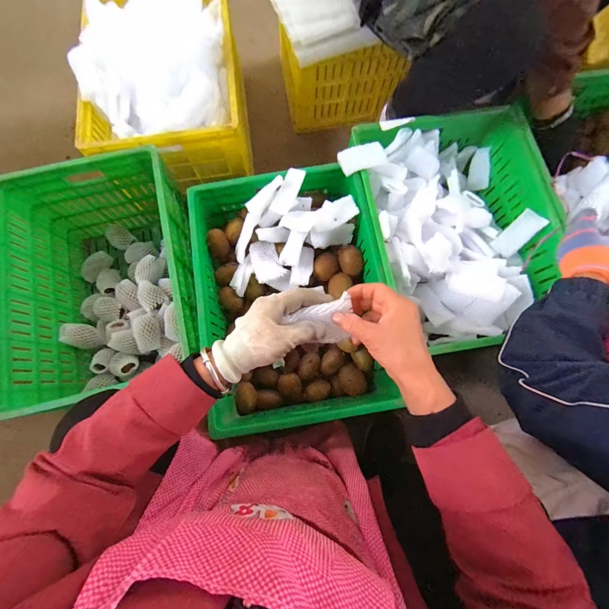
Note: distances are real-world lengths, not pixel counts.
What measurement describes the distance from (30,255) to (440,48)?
97.4cm

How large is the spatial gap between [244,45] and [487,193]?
98.2 cm

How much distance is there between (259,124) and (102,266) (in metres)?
0.851

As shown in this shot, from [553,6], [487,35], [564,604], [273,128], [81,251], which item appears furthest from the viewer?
[273,128]

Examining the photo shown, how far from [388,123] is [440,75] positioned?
16.3cm

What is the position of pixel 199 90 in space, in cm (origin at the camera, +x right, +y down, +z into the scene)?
(-23.5, -47.7, 65.1)

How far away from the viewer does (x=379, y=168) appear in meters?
0.604

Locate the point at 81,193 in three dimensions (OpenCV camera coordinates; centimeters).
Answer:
(-51.9, -25.7, 66.5)

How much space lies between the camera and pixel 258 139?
1228 mm

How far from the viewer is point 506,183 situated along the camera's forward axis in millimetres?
670

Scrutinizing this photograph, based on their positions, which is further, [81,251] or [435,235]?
[81,251]

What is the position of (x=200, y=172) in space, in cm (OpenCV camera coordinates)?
(-26.5, -33.3, 73.7)

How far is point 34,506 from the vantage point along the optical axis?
0.224 m

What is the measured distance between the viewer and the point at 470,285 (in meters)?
0.586

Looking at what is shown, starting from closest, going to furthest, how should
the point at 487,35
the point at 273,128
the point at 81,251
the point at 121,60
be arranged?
1. the point at 487,35
2. the point at 121,60
3. the point at 81,251
4. the point at 273,128

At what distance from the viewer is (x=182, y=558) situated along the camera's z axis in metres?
0.193

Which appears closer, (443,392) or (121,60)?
(443,392)

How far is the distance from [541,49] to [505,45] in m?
0.061

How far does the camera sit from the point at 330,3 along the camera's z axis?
72.6 cm

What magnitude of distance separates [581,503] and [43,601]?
19.84 inches

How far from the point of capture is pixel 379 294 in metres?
0.325

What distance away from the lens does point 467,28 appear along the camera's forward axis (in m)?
0.575

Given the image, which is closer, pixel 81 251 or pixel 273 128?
pixel 81 251
